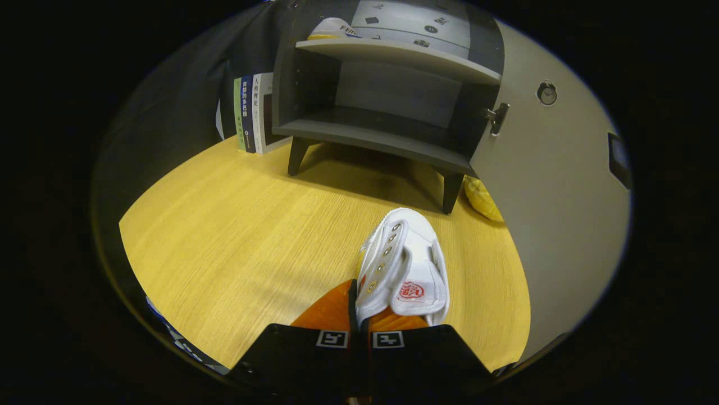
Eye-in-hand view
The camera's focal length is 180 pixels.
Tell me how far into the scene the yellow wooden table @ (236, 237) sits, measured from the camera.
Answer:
21.2 centimeters
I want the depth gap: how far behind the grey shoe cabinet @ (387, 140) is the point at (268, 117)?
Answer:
8.1 centimeters
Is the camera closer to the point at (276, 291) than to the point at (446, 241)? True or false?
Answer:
true
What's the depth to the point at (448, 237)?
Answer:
25.9 centimeters
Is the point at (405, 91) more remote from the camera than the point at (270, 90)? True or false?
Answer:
true
